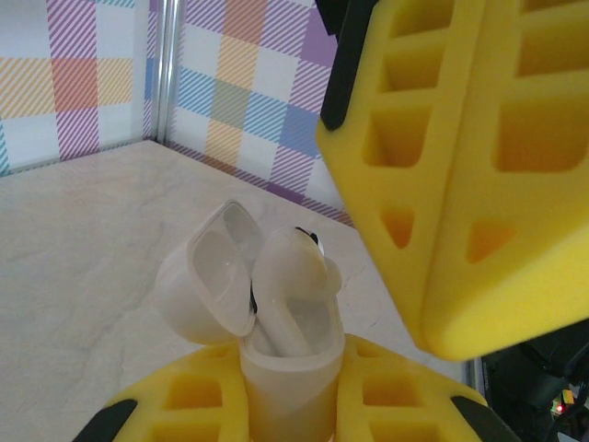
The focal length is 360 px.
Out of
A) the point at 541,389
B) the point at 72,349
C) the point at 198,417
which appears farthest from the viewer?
the point at 541,389

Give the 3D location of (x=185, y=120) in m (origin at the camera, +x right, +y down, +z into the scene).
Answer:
(-0.243, -0.239, 0.844)

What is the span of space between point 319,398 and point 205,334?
0.026 meters

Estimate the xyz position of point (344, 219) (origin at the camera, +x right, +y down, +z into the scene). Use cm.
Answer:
(11.9, -0.6, 77.7)

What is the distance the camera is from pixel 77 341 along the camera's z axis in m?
0.346

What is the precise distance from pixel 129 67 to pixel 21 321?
1.826 feet

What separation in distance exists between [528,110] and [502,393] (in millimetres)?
471

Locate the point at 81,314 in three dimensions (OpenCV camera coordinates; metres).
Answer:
(-0.216, 0.096, 0.373)

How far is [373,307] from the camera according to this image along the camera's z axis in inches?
19.83

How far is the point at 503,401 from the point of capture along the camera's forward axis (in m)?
0.405

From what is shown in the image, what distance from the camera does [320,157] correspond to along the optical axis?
75.3cm

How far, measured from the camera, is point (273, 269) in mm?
75

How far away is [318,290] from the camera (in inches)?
3.09

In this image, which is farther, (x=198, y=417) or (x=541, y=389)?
(x=541, y=389)

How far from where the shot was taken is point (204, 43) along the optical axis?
755 mm

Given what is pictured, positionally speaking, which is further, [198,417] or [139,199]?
[139,199]

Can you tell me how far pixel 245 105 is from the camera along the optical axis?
77.3cm

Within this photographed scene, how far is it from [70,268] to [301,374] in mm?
442

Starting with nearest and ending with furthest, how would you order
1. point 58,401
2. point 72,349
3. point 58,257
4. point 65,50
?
point 58,401
point 72,349
point 58,257
point 65,50

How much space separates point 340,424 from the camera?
6.0 cm

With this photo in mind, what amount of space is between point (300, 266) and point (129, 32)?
78.5 centimetres

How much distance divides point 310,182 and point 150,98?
0.408m

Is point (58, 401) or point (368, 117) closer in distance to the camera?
point (368, 117)
